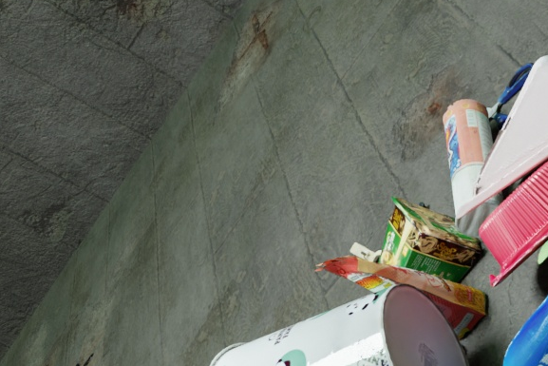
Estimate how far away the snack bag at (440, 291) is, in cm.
110.9
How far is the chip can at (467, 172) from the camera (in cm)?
123.1
